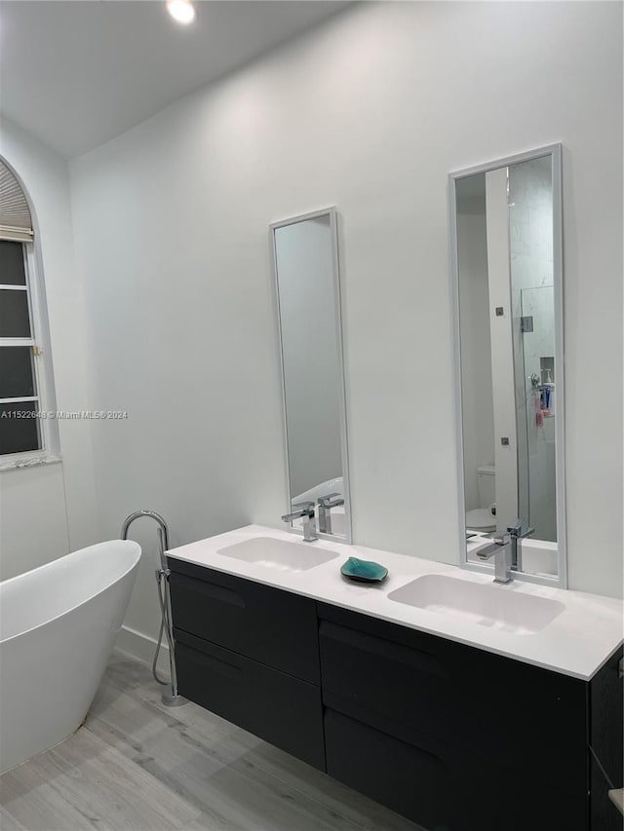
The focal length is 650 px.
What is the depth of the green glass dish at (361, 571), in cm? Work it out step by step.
Edge pixels: (341, 565), (387, 576)
True size ≈ 14.6 cm
Apparent size = √((387 − 341)² + (576 − 565)²) = 47 px
Distance = focal length × true size ÷ apparent size = 650 × 14.6 ÷ 47 = 201.9 cm
